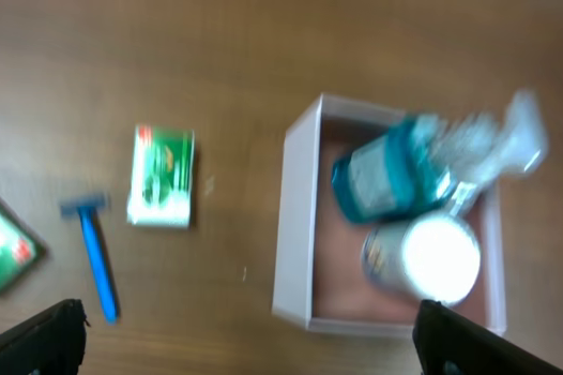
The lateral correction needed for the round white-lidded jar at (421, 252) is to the right.
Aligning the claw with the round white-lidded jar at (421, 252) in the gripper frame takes 15.5 cm to the right and 11.5 cm down.
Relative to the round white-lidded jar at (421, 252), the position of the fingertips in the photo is lower.
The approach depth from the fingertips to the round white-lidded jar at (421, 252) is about 19.0 cm.
